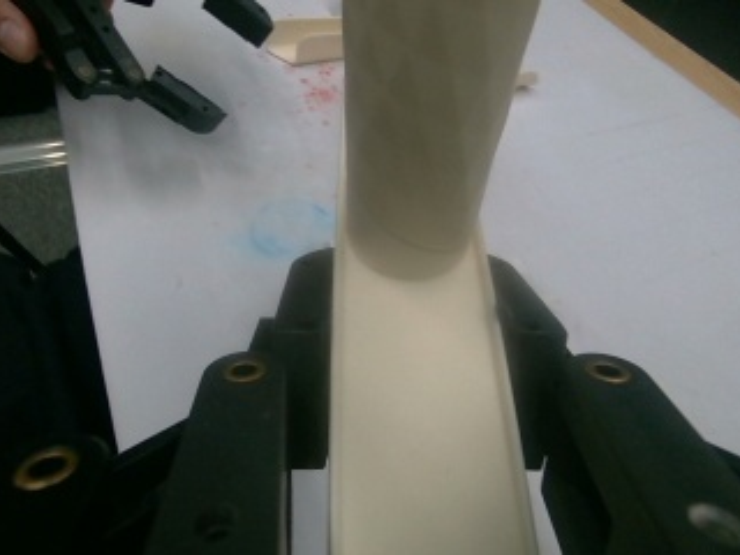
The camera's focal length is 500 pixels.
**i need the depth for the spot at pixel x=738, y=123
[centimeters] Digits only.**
41.0

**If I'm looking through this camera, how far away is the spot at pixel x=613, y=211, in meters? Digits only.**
0.322

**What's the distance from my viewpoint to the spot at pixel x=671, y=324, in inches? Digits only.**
10.7

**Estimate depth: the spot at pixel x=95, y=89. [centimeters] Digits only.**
23.4

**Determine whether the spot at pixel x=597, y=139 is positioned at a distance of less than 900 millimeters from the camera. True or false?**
true

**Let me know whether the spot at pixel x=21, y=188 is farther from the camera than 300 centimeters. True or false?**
false

